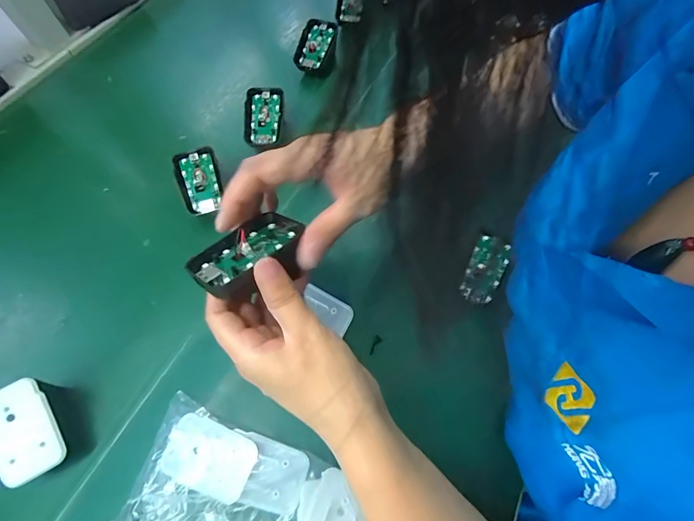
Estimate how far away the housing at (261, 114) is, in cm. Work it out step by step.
Edge pixels: (264, 88), (263, 149)
Physical span ≈ 7.1 cm
Span in the image = √((264 - 263)² + (149 - 88)²) = 61 px
Focal length ≈ 350 px
Distance = focal length · physical span / span in the image = 350 · 7.1 / 61 = 40.7 cm
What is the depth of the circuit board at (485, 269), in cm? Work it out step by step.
Edge pixels: (499, 237), (472, 304)
Physical span ≈ 6.6 cm
Span in the image = √((499 - 472)² + (304 - 237)²) = 72 px
Distance = focal length · physical span / span in the image = 350 · 6.6 / 72 = 32.1 cm
